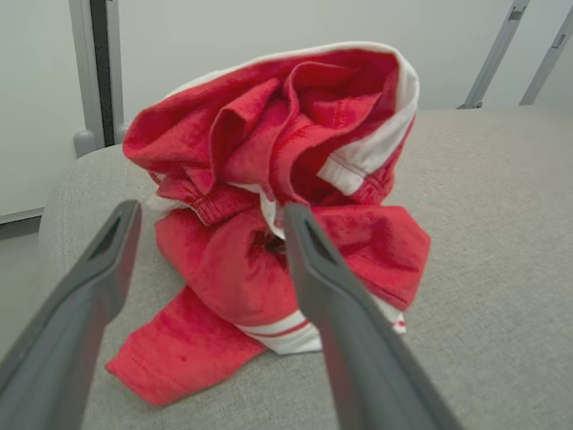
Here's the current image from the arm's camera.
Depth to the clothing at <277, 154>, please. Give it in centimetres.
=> 16
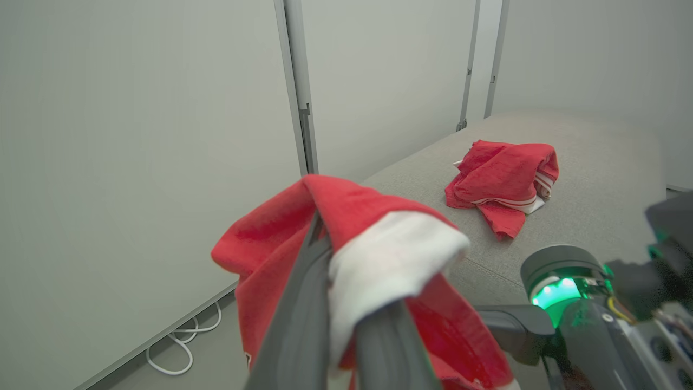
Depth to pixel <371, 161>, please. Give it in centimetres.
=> 105
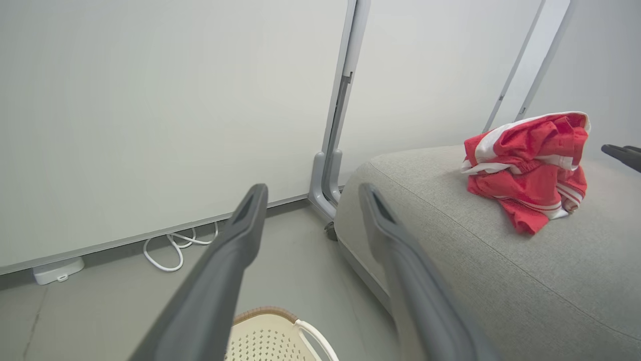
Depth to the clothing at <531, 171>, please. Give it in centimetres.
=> 39
